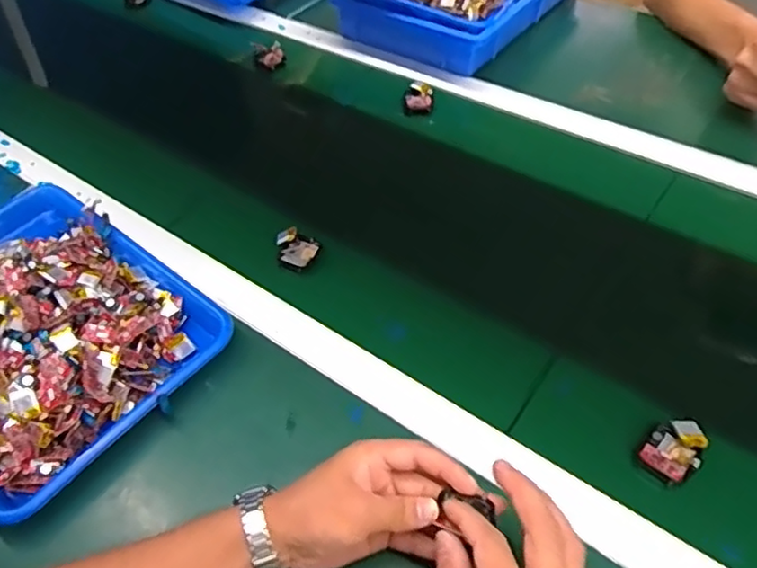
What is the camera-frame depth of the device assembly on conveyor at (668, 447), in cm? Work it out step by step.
Edge pixels: (698, 422), (653, 473)
True size across the view ≈ 5.2 cm
Size in pixels = √((698 − 653)² + (473 − 422)²) = 68 px
Focal length ≈ 630 px
Distance = focal length × true size / size in pixels = 630 × 5.2 / 68 = 48.2 cm
